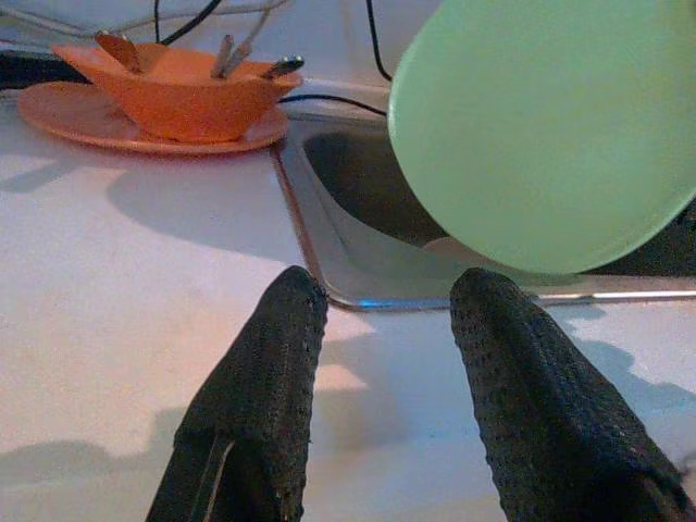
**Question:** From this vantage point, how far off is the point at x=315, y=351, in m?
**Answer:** Approximately 0.086 m.

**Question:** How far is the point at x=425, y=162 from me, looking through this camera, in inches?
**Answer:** Approximately 10.4 in.

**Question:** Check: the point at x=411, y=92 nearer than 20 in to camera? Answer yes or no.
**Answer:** Yes.

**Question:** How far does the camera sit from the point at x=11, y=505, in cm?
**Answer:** Approximately 11.5 cm.

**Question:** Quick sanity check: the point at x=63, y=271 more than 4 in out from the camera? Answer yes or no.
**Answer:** Yes.

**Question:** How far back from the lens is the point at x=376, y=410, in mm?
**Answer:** Approximately 154 mm.

